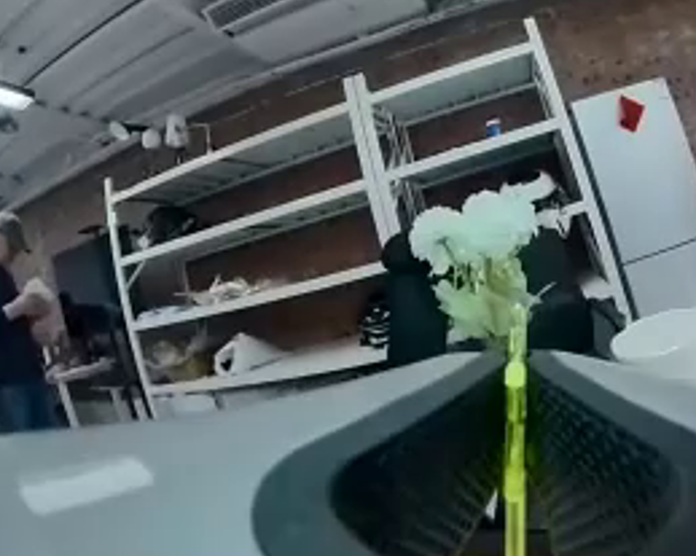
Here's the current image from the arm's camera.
<question>What distance separates pixel column 313, row 377 from the camera? (Unit: m) Digits only.</question>
<answer>2.57</answer>
<question>Is pixel column 253, row 329 or is pixel column 487, row 89 the farther one from the camera?</question>
<answer>pixel column 253, row 329</answer>
<question>Pixel column 245, row 44 to pixel column 313, row 377, how far? (Unit: m) Digits only.</question>
<answer>2.08</answer>
<question>depth check: pixel column 396, row 181 vs pixel column 245, row 44, which is farther</question>
<answer>pixel column 245, row 44</answer>
<question>Report the depth value at pixel column 275, row 98. (Unit: m) Digits only.</question>
<answer>2.98</answer>
<question>the depth at pixel column 345, row 175? (Unit: m) Digits only.</question>
<answer>2.77</answer>
<question>How far do you reckon pixel column 396, row 181 is from pixel column 487, row 89? (Unit: m) Digits only.</question>
<answer>0.82</answer>
